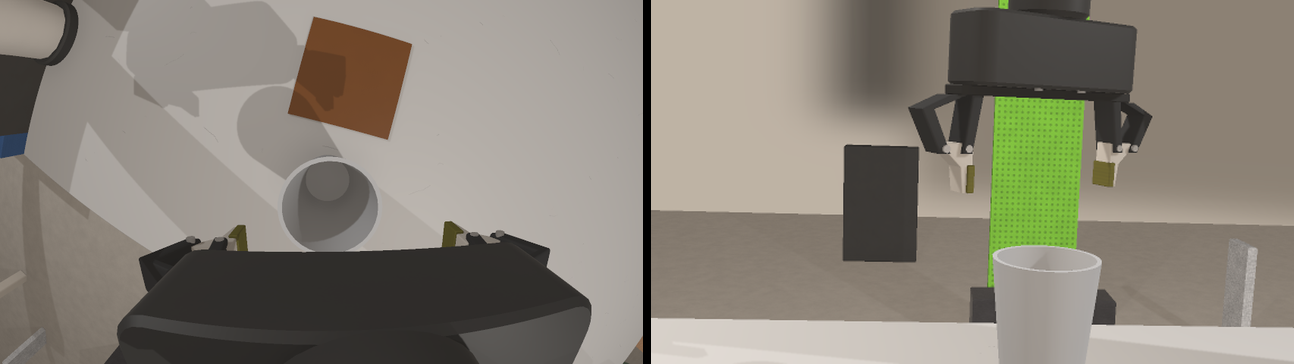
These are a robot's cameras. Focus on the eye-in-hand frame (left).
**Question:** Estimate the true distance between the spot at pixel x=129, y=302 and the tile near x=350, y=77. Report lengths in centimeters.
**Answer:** 142.8 cm

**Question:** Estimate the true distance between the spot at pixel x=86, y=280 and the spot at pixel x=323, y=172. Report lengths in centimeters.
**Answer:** 150.4 cm

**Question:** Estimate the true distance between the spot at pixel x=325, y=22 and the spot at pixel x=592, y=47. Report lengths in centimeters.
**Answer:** 36.6 cm

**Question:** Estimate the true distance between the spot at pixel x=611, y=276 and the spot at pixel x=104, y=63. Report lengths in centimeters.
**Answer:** 82.2 cm

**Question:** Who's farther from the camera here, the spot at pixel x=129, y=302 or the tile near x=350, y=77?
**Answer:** the spot at pixel x=129, y=302

